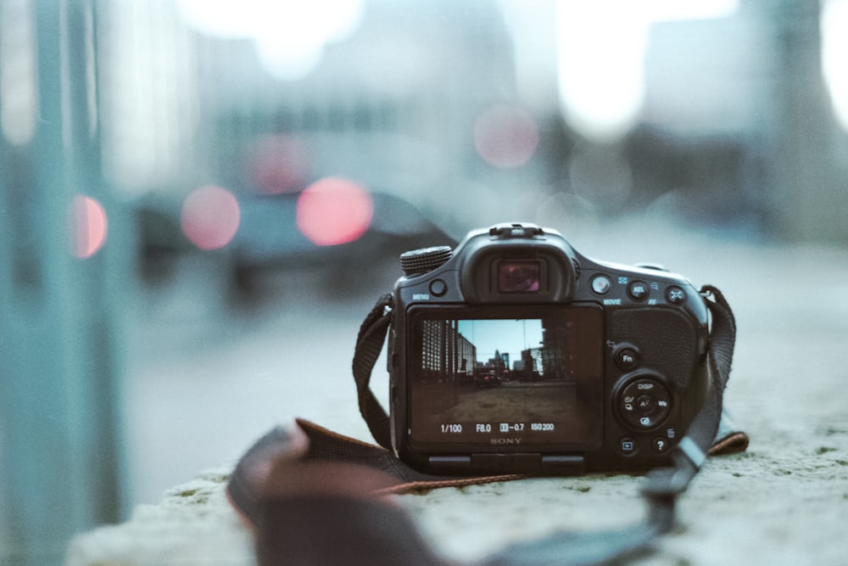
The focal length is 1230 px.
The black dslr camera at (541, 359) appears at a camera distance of 48.7 centimetres.
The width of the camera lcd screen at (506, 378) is 7.6 centimetres.
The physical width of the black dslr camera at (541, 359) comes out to 12.6 centimetres.
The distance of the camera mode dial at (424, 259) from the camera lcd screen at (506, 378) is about 6.0 centimetres.
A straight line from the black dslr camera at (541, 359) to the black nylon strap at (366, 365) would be 7.9 centimetres long.
